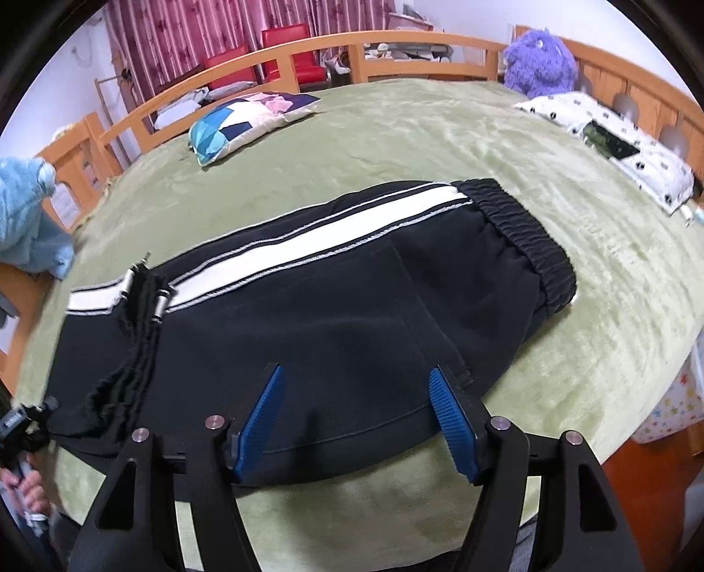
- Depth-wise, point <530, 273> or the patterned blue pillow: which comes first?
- point <530, 273>
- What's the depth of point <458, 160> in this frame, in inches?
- around 15.3 inches
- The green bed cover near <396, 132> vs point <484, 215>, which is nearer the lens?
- point <484, 215>
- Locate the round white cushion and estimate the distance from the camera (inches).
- round white cushion not found
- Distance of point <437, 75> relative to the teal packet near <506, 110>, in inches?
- not in frame
